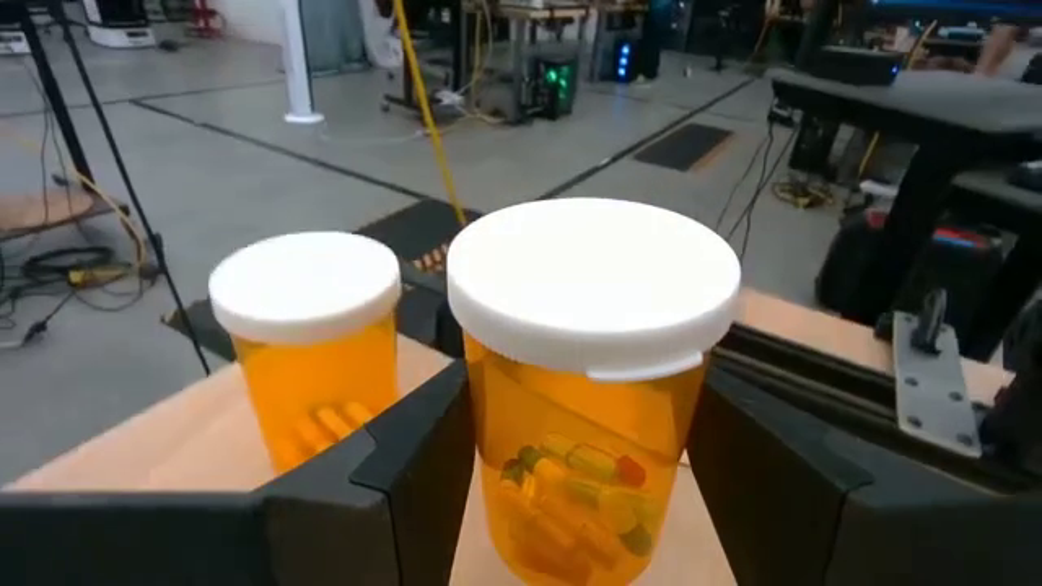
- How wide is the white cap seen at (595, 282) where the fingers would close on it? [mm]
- Probably around 41mm.
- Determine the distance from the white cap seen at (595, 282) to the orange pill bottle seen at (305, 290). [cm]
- The distance is about 8.0cm.
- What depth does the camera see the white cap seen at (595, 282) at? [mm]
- That's 75mm.
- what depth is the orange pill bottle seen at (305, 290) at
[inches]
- Looks like 4.9in.
